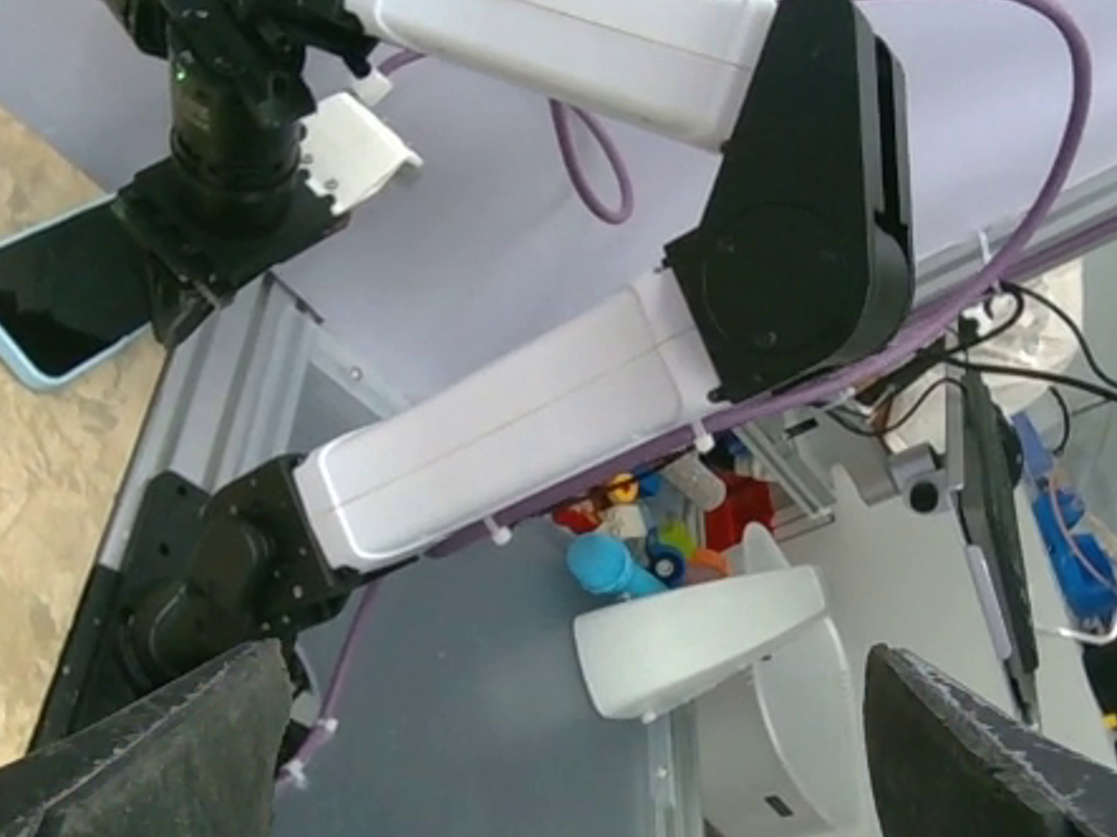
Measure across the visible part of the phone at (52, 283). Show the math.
True span ≈ 7.8 cm
Edge pixels: (21, 233), (101, 362)
Span in pixels = √((101 − 21)² + (362 − 233)²) = 152 px
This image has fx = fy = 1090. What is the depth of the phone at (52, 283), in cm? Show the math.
Distance from the camera = focal length × true span ÷ span in pixels = 1090 × 7.8 ÷ 152 = 55.9 cm
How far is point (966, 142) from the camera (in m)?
0.674
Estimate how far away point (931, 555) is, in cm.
280.5
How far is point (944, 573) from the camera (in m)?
2.760
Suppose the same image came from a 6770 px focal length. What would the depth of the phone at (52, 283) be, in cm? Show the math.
Distance from the camera = focal length × true span ÷ span in pixels = 6770 × 7.8 ÷ 152 = 347.4 cm
